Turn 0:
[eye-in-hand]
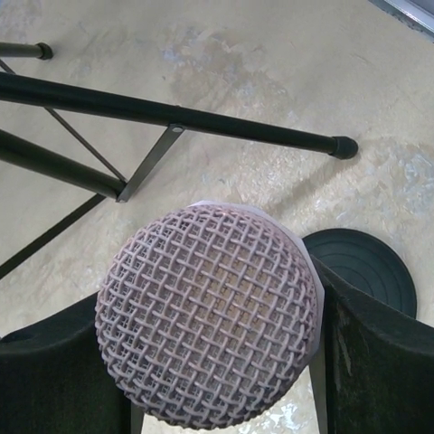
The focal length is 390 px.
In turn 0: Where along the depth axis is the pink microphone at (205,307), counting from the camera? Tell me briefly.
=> It's 7.9 cm away.
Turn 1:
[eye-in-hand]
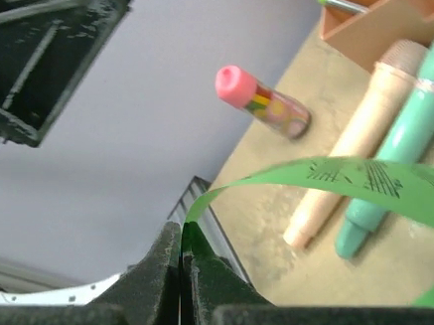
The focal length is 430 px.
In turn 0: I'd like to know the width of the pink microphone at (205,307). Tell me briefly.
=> Probably around 4.5 cm.
